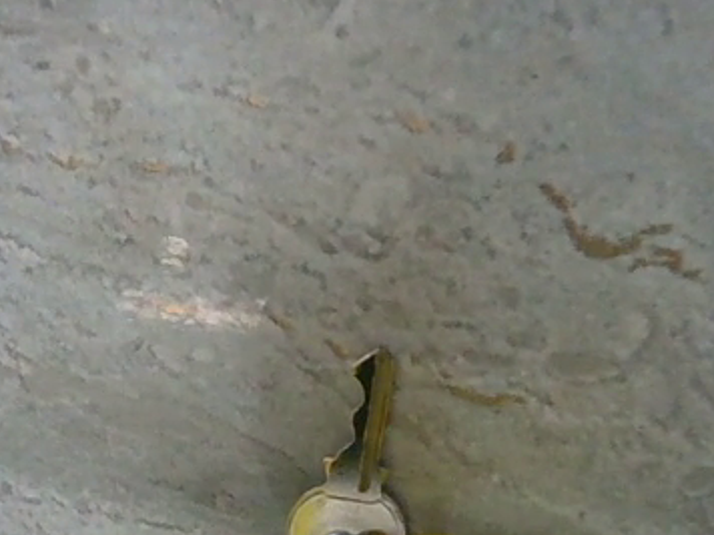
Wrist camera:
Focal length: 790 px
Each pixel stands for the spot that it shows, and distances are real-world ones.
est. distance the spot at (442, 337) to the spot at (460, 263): 0.3 inches
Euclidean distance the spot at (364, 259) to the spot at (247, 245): 0.5 inches
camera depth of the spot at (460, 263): 3.1 inches
